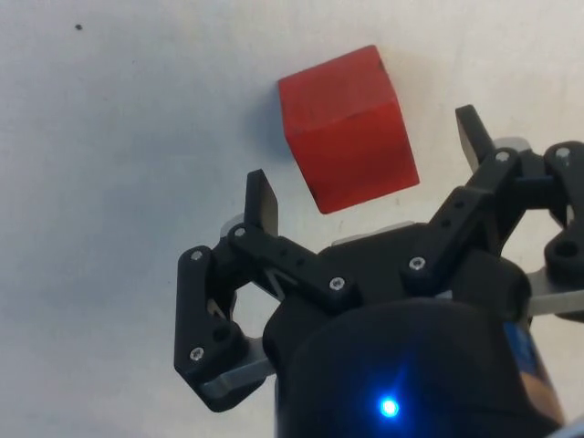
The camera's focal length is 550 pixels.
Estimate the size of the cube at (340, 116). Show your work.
Real size ≈ 6.8 cm
Edges: (323, 63), (368, 200)
Apparent size = sqrt((368 - 323)^2 + (200 - 63)^2) = 144 px
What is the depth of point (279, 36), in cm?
25.6
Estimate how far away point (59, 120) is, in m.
0.275
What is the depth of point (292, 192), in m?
0.317
